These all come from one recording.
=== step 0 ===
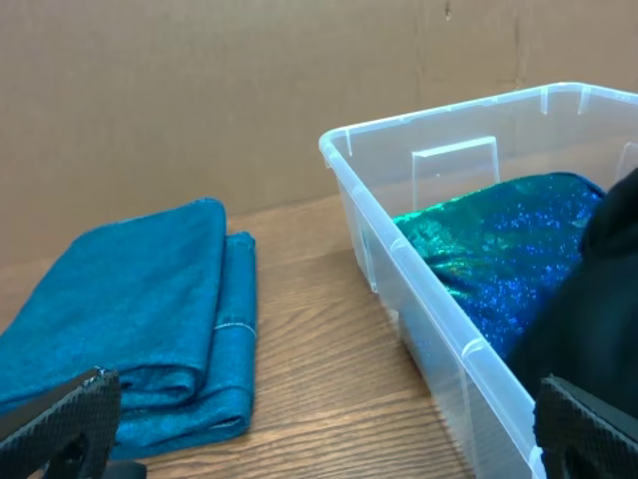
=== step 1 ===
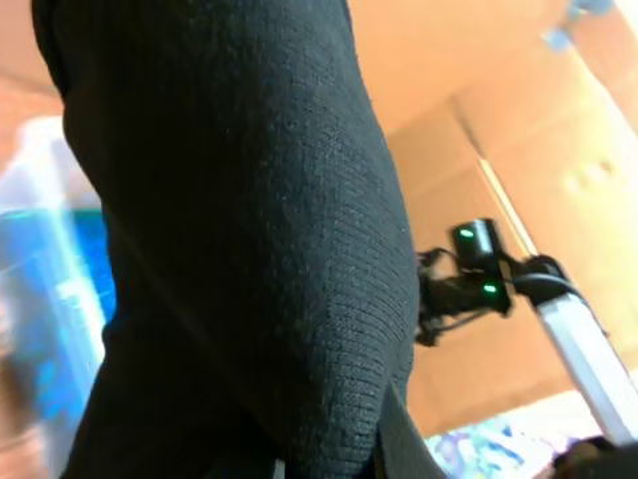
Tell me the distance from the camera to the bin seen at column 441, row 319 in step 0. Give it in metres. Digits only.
0.180

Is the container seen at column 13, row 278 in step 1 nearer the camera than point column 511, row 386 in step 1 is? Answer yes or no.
Yes.

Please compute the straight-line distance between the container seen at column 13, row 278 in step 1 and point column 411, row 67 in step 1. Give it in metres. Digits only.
0.781

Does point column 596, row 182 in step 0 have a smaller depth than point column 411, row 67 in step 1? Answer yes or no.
Yes.

